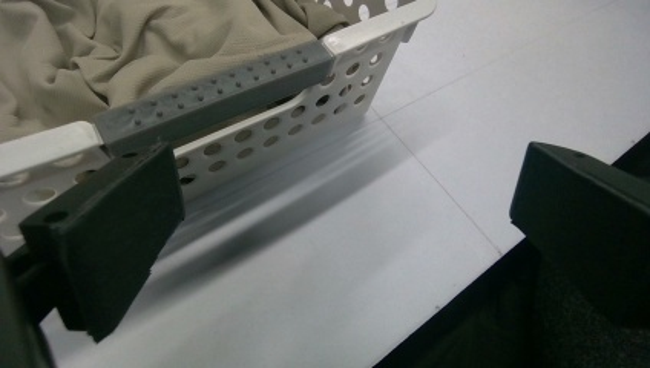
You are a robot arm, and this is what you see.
Who's closer to the camera, the basket at x=253, y=138 or pixel x=594, y=123? -> the basket at x=253, y=138
What is the distance between the camera and pixel x=157, y=117, in inches? Roughly is fine. -> 4 in
Quick one: depth of pixel x=128, y=43, in inches? Roughly is fine. -> 7 in
